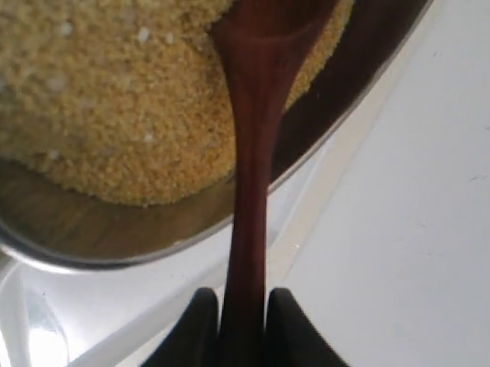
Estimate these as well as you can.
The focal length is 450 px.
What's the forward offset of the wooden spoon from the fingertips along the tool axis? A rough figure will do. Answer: 0.02 m from the fingertips.
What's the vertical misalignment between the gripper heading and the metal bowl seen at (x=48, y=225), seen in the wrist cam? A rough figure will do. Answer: Nudge it 0.04 m up.
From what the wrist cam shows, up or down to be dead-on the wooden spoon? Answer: Shift up.
